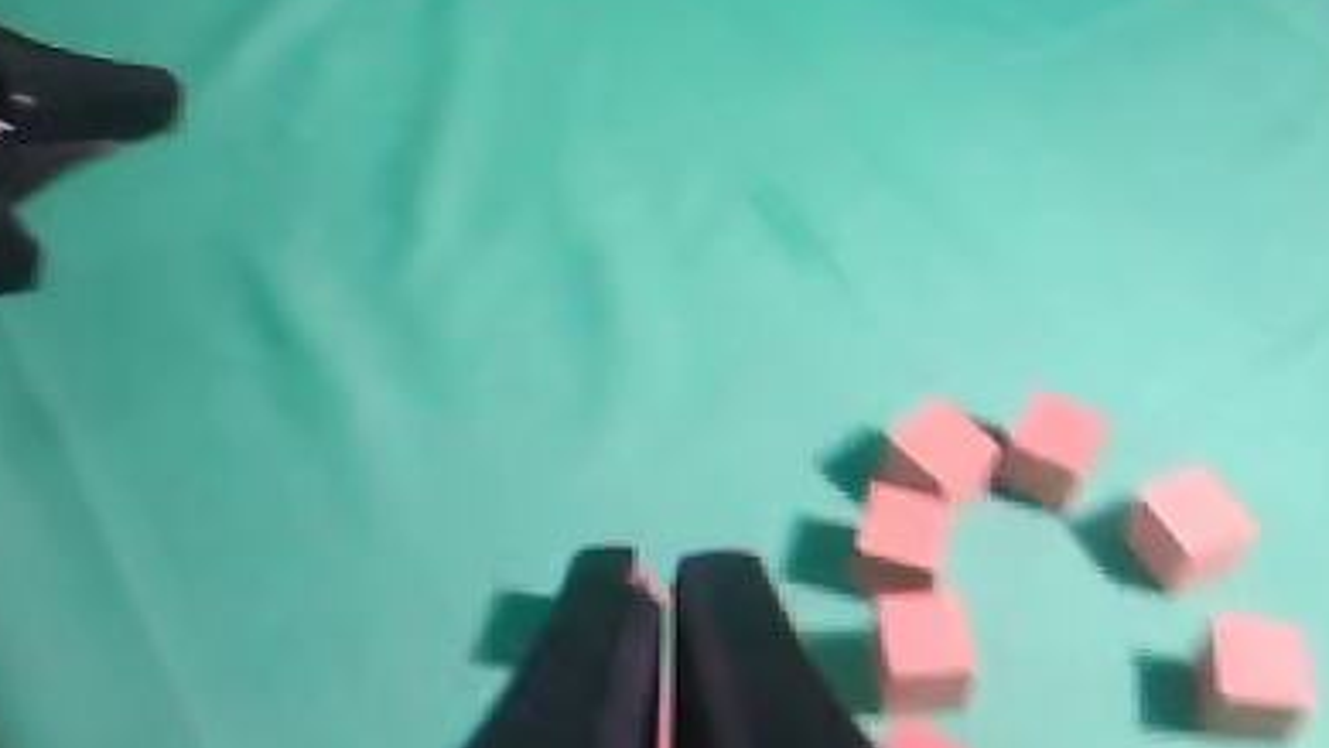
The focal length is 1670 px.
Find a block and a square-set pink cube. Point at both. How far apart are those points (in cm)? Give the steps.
Block: at (927, 657), depth ≈ 56.2 cm
Square-set pink cube: at (944, 452), depth ≈ 63.0 cm
Gap in the image plane ≈ 5.9 cm
Depth gap = 63.0 - 56.2 = 6.8 cm
Straight-line distance = √(gap in the image plane² + depth gap²) = √(5.9² + 6.8²) = 9.0 cm
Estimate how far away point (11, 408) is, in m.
0.663
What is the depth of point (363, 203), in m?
0.747
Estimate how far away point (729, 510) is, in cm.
63.0
